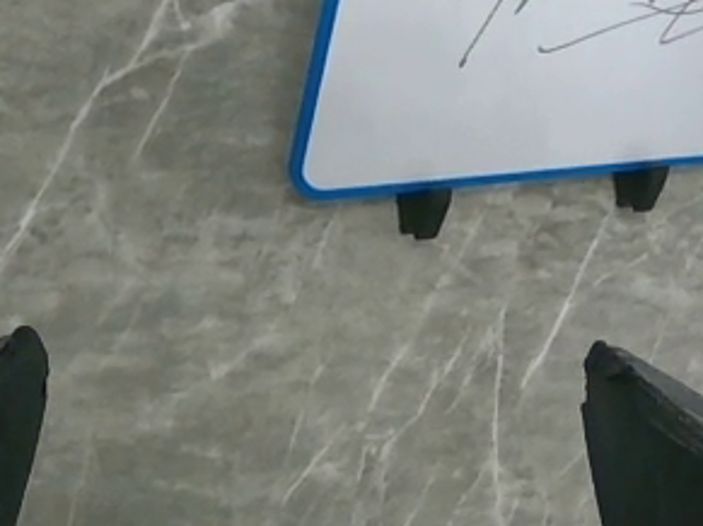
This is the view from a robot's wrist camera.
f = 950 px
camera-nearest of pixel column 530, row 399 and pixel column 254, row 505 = pixel column 254, row 505
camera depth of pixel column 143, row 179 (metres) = 0.440
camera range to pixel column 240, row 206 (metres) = 0.462
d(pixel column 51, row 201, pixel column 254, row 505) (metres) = 0.178
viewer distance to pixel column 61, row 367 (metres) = 0.427
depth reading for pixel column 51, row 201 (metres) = 0.422
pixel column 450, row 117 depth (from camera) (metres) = 0.455
